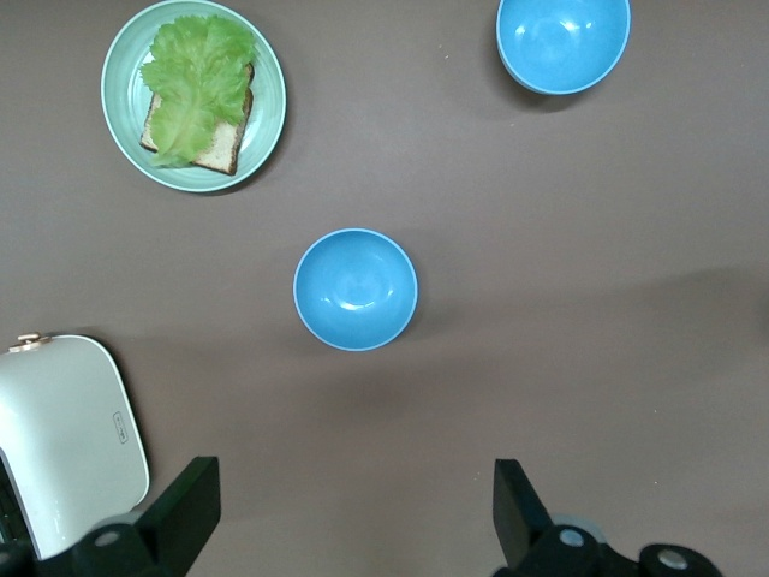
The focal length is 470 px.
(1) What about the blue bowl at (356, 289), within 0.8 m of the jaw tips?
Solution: Yes.
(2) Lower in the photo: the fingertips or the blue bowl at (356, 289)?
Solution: The fingertips.
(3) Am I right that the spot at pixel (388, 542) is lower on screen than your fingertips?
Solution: Yes.
